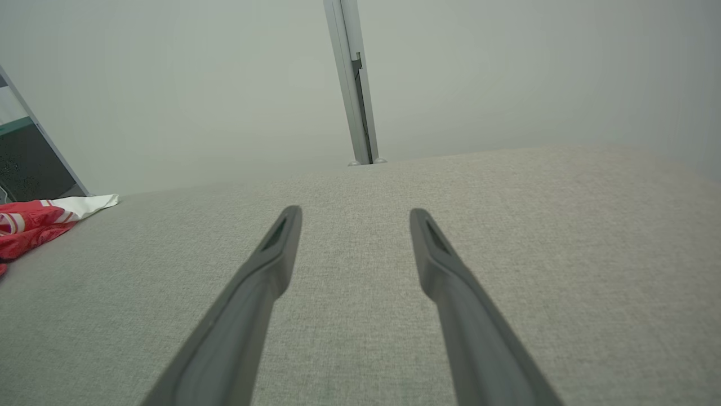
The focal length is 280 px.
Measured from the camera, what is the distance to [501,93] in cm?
59.9

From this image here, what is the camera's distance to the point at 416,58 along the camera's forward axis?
0.589 meters

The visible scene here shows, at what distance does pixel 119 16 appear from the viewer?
62.3cm

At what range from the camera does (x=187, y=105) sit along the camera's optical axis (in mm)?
720

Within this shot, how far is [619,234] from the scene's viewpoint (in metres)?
0.224

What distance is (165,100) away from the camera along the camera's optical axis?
722 mm

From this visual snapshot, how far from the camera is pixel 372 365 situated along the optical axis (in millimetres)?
171

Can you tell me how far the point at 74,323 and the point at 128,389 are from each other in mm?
119

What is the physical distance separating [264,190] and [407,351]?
1.028 feet

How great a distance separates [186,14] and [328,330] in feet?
2.466

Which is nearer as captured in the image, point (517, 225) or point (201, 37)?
point (517, 225)

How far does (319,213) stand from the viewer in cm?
32.0

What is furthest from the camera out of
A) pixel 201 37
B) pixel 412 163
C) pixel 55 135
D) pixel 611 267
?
pixel 55 135

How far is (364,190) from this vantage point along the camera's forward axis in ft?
1.152

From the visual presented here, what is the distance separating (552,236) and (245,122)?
2.360 feet

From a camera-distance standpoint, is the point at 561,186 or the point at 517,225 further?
the point at 561,186

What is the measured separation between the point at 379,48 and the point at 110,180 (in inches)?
38.27

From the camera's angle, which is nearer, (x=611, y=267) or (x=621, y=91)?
(x=611, y=267)

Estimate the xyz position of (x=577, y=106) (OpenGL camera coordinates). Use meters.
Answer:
(0.477, 0.204, -0.587)

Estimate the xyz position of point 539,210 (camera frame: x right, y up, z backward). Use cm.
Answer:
(17.6, -1.0, -26.6)

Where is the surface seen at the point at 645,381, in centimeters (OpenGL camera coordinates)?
(15.6, -9.9, -13.9)

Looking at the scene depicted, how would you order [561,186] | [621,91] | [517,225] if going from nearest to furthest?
1. [517,225]
2. [561,186]
3. [621,91]

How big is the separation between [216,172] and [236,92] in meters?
0.264
